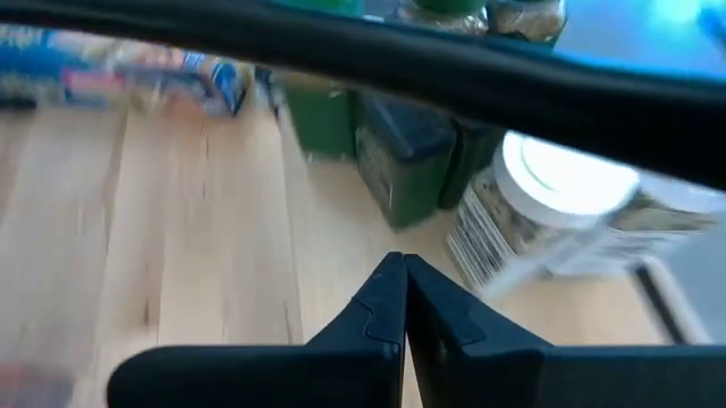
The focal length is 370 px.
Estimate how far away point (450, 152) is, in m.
0.174
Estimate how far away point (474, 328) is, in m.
0.063
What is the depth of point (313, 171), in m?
0.253
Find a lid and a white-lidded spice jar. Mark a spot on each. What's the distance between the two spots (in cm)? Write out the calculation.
Lid: pixel (563, 186), depth ≈ 12.4 cm
White-lidded spice jar: pixel (540, 197), depth ≈ 12.4 cm
Difference in the image plane ≈ 0.9 cm
Depth difference = 12.4 - 12.4 = 0.0 cm
Distance = √(difference in the image plane² + depth difference²) = √(0.9² + 0.0²) = 0.9 cm
